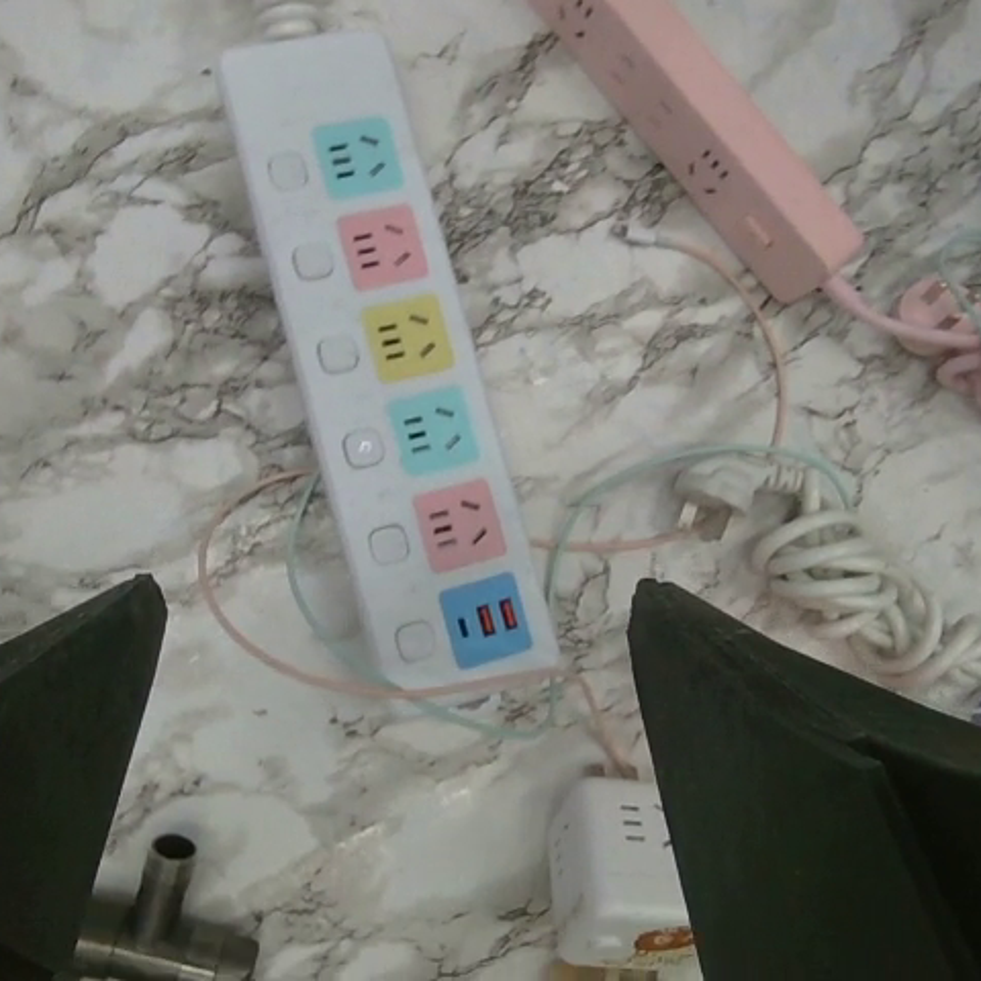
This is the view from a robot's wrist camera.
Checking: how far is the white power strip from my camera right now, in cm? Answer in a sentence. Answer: Along the camera's viewing axis, the white power strip is 34.5 centimetres out.
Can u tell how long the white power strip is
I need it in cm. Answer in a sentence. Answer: Taking its longest dimension, the white power strip measures about 28.9 centimetres.
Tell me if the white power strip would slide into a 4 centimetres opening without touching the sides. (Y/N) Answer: N.
